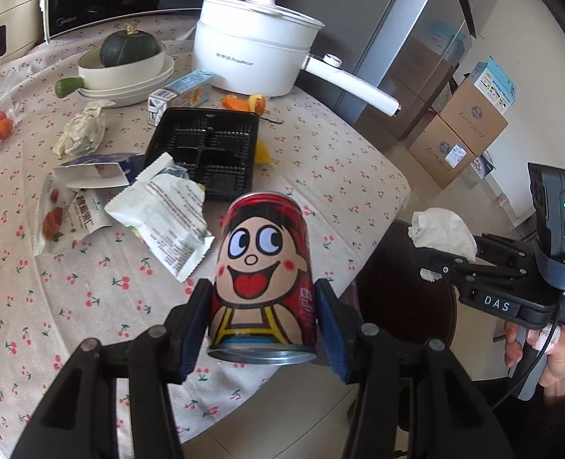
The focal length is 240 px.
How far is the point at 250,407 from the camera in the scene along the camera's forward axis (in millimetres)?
397

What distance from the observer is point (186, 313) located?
0.09 metres

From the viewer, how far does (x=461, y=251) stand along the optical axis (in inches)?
6.53

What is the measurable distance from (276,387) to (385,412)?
49.2cm

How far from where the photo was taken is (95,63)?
21.7 centimetres

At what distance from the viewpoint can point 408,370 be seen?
2.57 inches

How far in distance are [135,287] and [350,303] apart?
23.6 cm

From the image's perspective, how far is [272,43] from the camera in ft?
0.96

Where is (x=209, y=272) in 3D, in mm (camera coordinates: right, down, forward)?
(-66, 39, 207)

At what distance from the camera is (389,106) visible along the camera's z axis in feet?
1.29

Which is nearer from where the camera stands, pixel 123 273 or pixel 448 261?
pixel 448 261

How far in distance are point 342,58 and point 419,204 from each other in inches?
29.55

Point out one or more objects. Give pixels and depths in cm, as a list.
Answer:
- milk carton [183, 93]: 26.1 cm
- tissue [442, 233]: 17.4 cm
- white electric pot [257, 46]: 29.2 cm
- crumpled paper [82, 128]: 18.6 cm
- black plastic tray [206, 151]: 23.0 cm
- red cartoon-face milk can [265, 276]: 9.7 cm

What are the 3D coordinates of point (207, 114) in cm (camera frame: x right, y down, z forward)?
(-8.5, -13.4, 24.6)

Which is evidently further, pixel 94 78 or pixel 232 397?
pixel 94 78

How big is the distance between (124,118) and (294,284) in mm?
334

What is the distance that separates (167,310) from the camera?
0.18m
